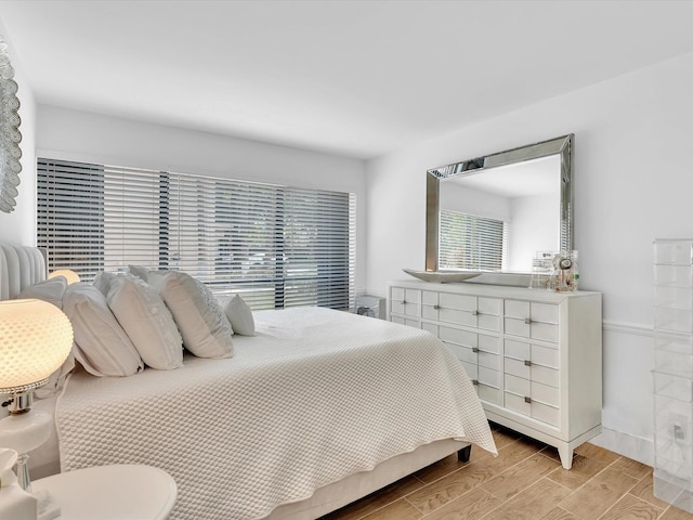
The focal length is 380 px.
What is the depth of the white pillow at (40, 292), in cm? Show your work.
Edge pixels: (18, 295), (62, 305)
True span ≈ 17.3 cm
Span in the image = √((62 − 18)² + (305 − 295)²) = 45 px
Distance = focal length × true span / span in the image = 380 × 17.3 / 45 = 146.1 cm
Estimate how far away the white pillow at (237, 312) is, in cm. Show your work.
Edge pixels: (233, 294), (251, 336)
True span ≈ 27.2 cm
Span in the image = √((251 − 233)² + (336 − 294)²) = 46 px
Distance = focal length × true span / span in the image = 380 × 27.2 / 46 = 224.7 cm
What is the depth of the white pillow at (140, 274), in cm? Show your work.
Edge pixels: (128, 265), (148, 276)
True span ≈ 14.5 cm
Span in the image = √((148 − 128)² + (276 − 265)²) = 23 px
Distance = focal length × true span / span in the image = 380 × 14.5 / 23 = 239.6 cm
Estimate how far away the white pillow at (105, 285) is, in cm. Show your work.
Edge pixels: (114, 272), (103, 296)
True span ≈ 14.1 cm
Span in the image = √((114 − 103)² + (296 − 272)²) = 26 px
Distance = focal length × true span / span in the image = 380 × 14.1 / 26 = 206.1 cm
